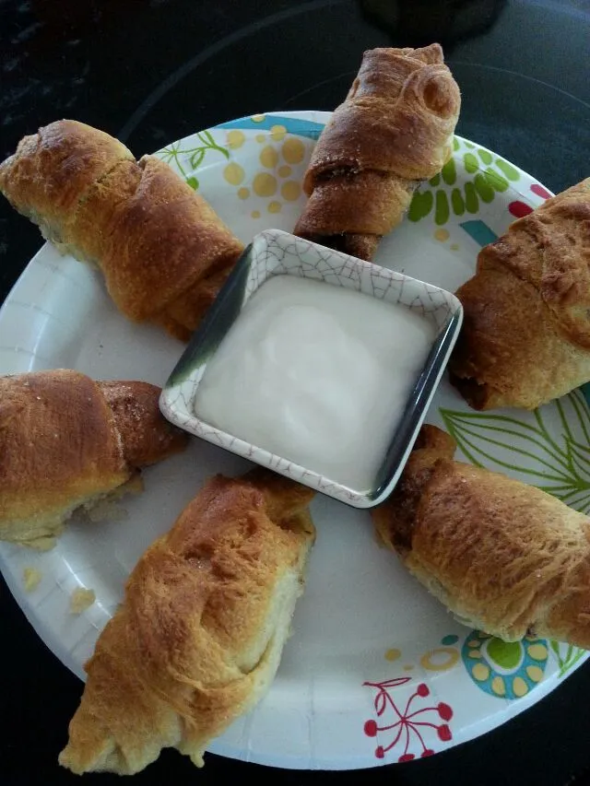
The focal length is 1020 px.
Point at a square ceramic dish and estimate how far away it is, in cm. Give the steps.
Position in the image: (334, 274)
Edges: (182, 357), (453, 346)
Size in the image = sqrt((453 - 182)^2 + (357 - 346)^2) = 271 px
Physical size: about 8.8 cm
Depth = focal length * physical size / size in the image = 1020 * 8.8 / 271 = 33.1 cm
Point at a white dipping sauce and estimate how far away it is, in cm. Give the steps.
Position in the image: (316, 376)
Edges: (198, 387), (423, 365)
Size in the image = sqrt((423 - 198)^2 + (387 - 365)^2) = 226 px
Physical size: about 7.2 cm
Depth = focal length * physical size / size in the image = 1020 * 7.2 / 226 = 32.5 cm
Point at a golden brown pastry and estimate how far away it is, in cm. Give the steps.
Position in the image: (194, 627)
Edges: (95, 770), (289, 480)
Size in the image = sqrt((289 - 95)^2 + (770 - 480)^2) = 349 px
Physical size: about 10.3 cm
Depth = focal length * physical size / size in the image = 1020 * 10.3 / 349 = 30.1 cm
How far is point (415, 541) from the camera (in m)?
0.316
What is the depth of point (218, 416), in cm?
32.2
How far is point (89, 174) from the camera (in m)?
0.344
